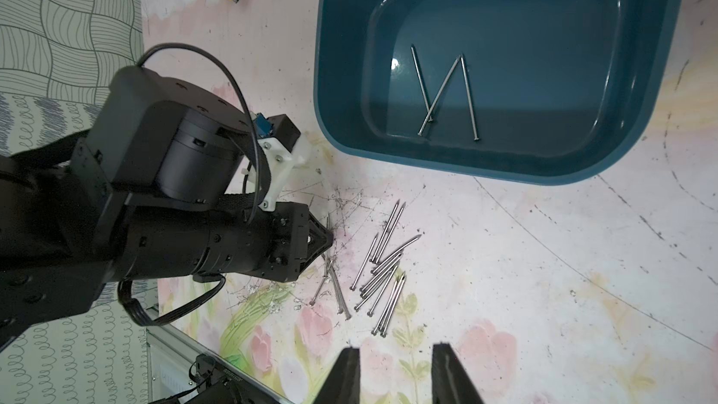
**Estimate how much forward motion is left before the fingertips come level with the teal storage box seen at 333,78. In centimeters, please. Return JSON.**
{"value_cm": 22.8}

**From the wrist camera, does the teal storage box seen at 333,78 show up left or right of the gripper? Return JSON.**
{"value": "left"}

